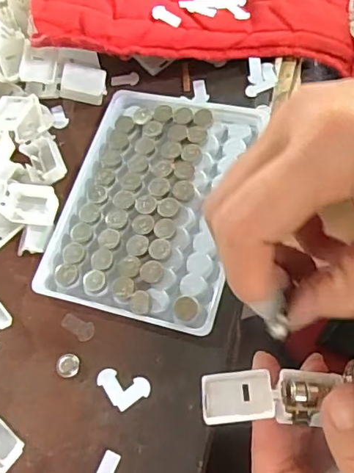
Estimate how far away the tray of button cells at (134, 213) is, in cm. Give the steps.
Edges: (180, 97), (122, 316)
True span: about 12.0 cm
Apparent span = sqrt((180 - 122)^2 + (316 - 97)^2) = 227 px
Focal length: about 520 px
Depth = focal length * true span / apparent span = 520 * 12.0 / 227 = 27.5 cm
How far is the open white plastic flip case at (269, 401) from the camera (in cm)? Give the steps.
Edges: (201, 380), (342, 382)
True span: about 5.5 cm
Apparent span = sqrt((342 - 201)^2 + (382 - 380)^2) = 141 px
Depth = focal length * true span / apparent span = 520 * 5.5 / 141 = 20.3 cm
